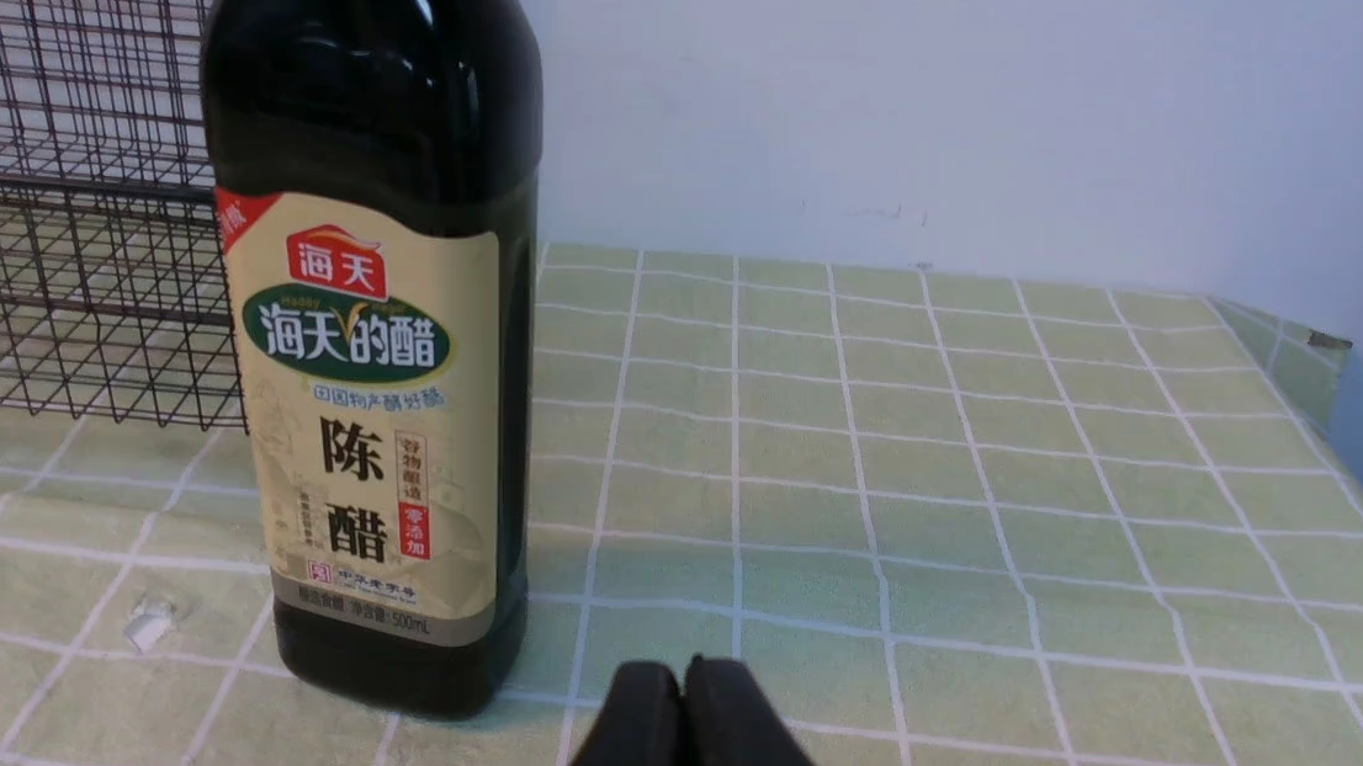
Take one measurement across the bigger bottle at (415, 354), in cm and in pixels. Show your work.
Real size ≈ 6.4 cm
Edge pixels: (238, 354), (530, 354)
Size in pixels = 530 - 238 = 292 px
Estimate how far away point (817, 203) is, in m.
0.592
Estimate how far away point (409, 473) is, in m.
0.260
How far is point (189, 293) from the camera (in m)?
0.496
